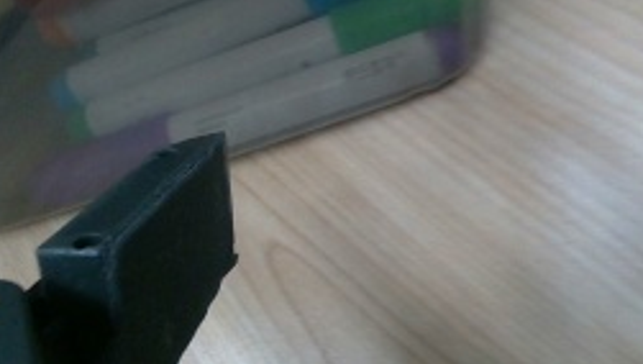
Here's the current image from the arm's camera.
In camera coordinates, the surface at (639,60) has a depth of 152 millimetres.
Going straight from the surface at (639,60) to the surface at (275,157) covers 114 millimetres.
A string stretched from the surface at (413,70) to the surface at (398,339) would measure 77 millimetres.
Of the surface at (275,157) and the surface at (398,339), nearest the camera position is the surface at (398,339).
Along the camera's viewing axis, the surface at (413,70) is 163 millimetres out.
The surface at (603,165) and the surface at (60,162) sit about 158 millimetres from each other.
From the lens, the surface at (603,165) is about 141 millimetres away.
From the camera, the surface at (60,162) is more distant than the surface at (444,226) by 31 millimetres.
